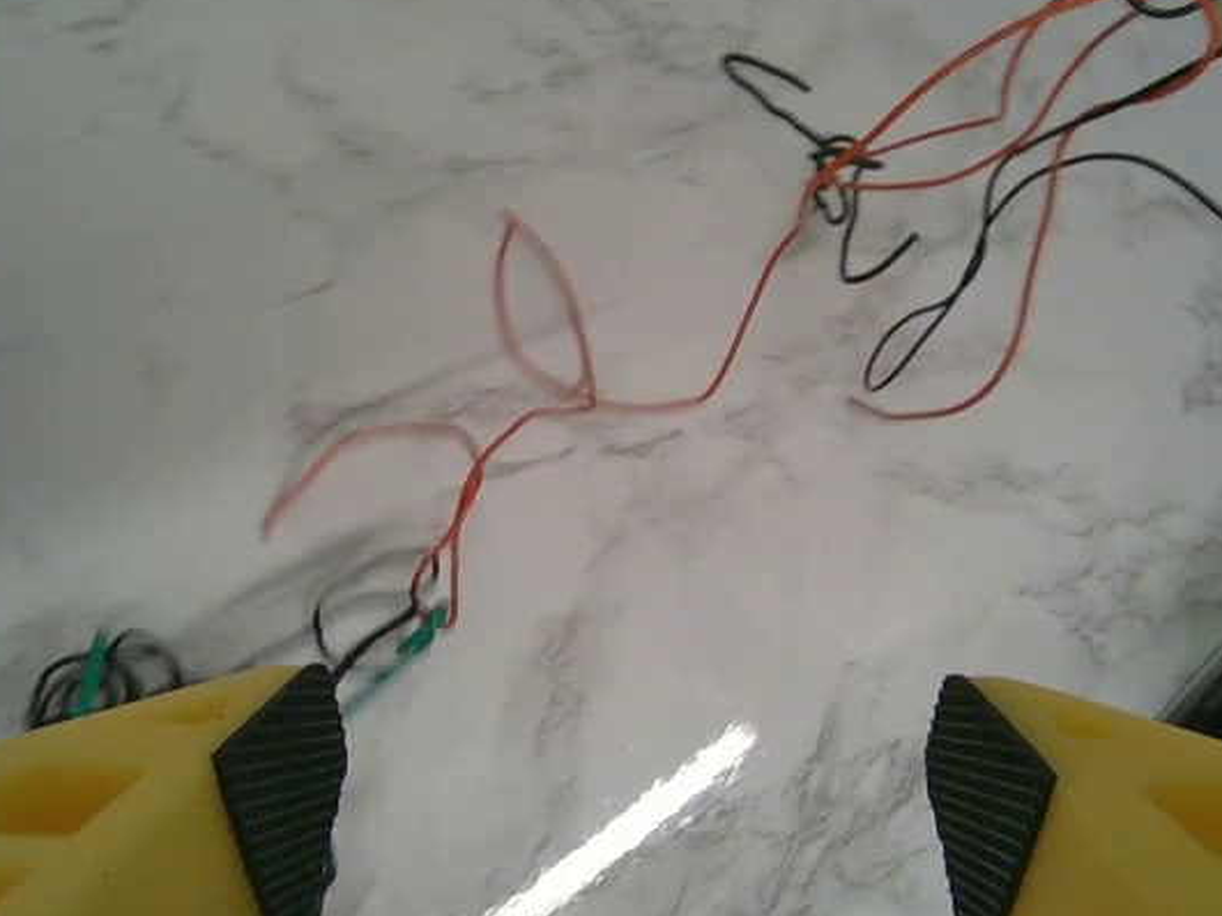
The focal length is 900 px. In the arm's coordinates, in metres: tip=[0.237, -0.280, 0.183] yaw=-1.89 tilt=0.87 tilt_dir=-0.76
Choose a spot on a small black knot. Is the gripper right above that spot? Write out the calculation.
Small black knot: at (836, 164)
Spot straight below the gripper: (356, 688)
Error right in the image ≈ 0.167 m
Error up in the image ≈ 0.204 m
Image right, in the arm's axes = (cos(yaw), sin(yaw)) = (cos(-1.89), sin(-1.89)) = (-0.314, -0.949)
Image up, in the arm's axes = (-sin(yaw), cos(yaw)) = (0.949, -0.314)
Move = error right × image right + error up × image up = 0.167 × (-0.314, -0.949) + 0.204 × (0.949, -0.314) = (0.141, -0.223) m
Target = tip + move = (0.237, -0.280) + (0.141, -0.223) = (0.378, -0.503) m
Distance to move = √(0.141² + (-0.223)²) = 0.264 m
Lined up (within 0.02 m)? 0.264 ≥ 0.02, so no
